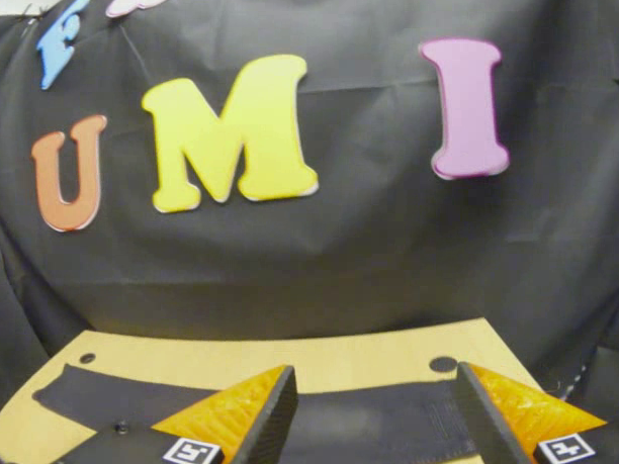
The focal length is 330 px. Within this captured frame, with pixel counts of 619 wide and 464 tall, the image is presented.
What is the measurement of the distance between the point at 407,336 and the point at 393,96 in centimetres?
54.6

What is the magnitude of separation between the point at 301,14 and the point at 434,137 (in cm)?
43.2

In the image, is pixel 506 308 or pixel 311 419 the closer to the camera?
pixel 311 419

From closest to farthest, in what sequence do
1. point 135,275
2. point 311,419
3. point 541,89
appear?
1. point 311,419
2. point 541,89
3. point 135,275

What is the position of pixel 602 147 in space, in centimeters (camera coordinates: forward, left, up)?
(48.9, -64.6, 23.2)

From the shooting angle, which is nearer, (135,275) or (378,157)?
(378,157)

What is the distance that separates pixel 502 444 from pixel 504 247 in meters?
0.594

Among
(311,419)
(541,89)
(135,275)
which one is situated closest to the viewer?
(311,419)

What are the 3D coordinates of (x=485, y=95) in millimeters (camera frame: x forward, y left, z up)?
(515, -329, 310)

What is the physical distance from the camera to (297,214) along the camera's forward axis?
1.952 feet

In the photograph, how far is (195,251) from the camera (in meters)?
0.631

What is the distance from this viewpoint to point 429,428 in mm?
352

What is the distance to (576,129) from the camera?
0.494 metres

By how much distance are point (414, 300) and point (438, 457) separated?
366mm

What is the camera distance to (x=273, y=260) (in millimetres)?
614

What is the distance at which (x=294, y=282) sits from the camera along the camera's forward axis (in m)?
0.621

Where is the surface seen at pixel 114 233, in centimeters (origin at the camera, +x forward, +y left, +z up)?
(65.8, 45.7, 0.0)

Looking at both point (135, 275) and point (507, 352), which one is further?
point (135, 275)

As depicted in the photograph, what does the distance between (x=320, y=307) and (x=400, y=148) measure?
1.250ft

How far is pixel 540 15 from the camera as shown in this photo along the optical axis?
0.469 m

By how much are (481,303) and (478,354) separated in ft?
0.434

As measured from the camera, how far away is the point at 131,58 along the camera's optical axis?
0.602 metres

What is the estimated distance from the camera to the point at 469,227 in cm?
56.0
